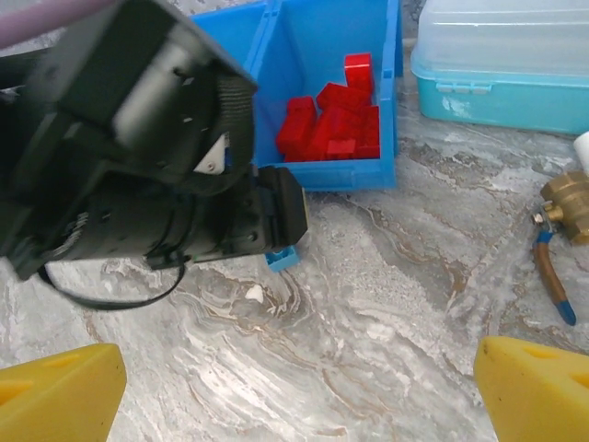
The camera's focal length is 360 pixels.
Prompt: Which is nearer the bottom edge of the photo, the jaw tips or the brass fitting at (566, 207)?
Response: The jaw tips

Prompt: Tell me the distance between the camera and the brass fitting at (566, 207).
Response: Around 30.3 centimetres

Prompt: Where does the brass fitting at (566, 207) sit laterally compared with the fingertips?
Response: Right 23.0 centimetres

